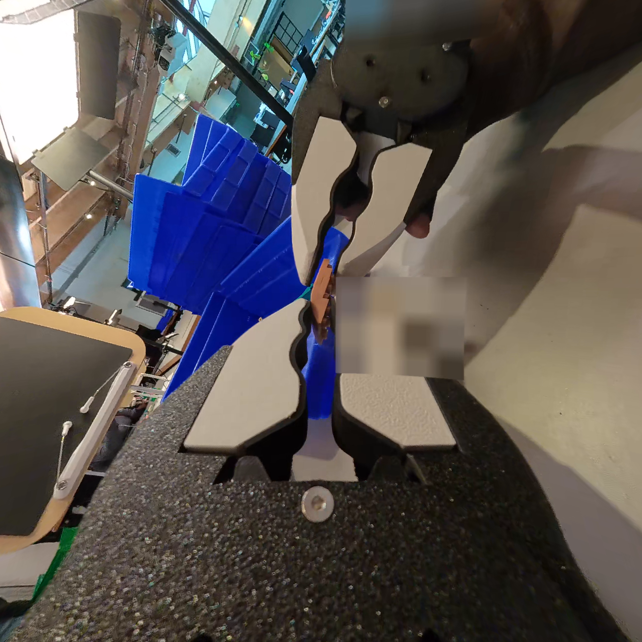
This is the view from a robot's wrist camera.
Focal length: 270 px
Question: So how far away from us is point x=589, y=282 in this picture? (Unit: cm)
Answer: 15 cm

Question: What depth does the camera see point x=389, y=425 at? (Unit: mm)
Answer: 68 mm

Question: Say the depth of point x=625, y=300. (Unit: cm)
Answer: 13 cm

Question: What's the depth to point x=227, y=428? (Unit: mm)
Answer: 67 mm

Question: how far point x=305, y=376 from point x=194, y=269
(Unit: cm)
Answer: 35 cm

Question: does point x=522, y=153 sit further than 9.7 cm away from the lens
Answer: yes

